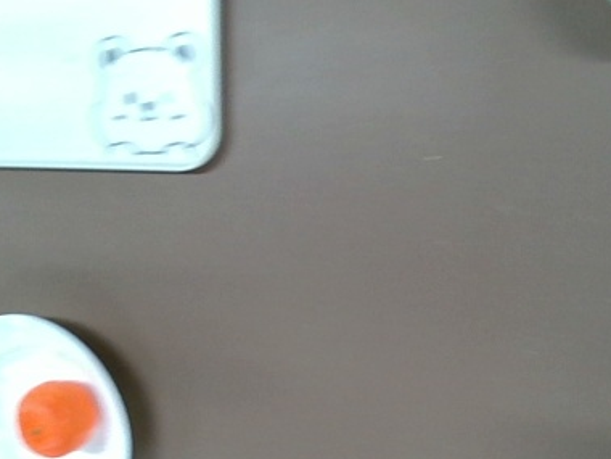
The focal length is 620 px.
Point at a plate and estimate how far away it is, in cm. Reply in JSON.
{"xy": [10, 353], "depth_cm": 62.9}
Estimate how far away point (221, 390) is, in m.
0.576
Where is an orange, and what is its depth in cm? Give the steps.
Location: (60, 413)
Edge pixels: (18, 418), (98, 418)
Size in the image = 98 - 18 = 80 px
Physical size ≈ 7.2 cm
Distance from the camera = focal length × physical size / size in the image = 620 × 7.2 / 80 = 55.8 cm
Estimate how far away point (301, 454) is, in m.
0.562
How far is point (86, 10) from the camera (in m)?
0.536
